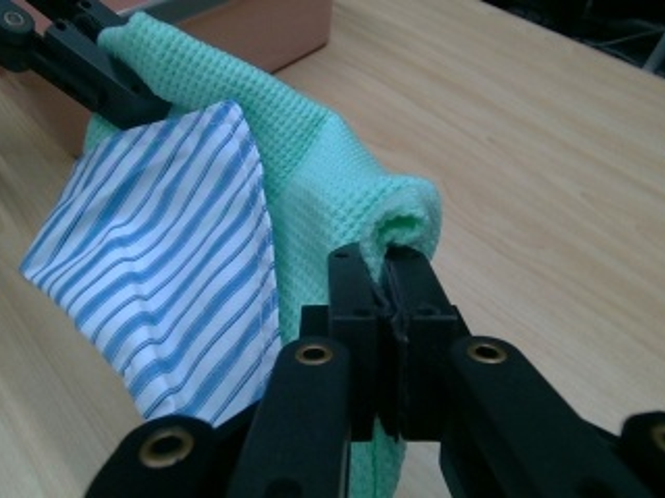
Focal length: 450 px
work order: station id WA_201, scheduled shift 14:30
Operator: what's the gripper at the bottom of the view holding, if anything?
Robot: a green cloth
Operator: Which is closer to the camera if you compare the surface at <283, 96> and the surface at <221, 438>?
Robot: the surface at <221, 438>
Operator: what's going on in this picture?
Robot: black robot grippers are handling a textured green cloth and a blue and white striped cloth over a light wooden table, with a pinkish box behind them.
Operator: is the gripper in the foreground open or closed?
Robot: it's closed, with the fabric pinched between its fingers.
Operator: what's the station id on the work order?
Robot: WA_201
Operator: Please report the distance between the lens and the green cloth at <400, 223>. Use cm.
Robot: approx. 11.3 cm
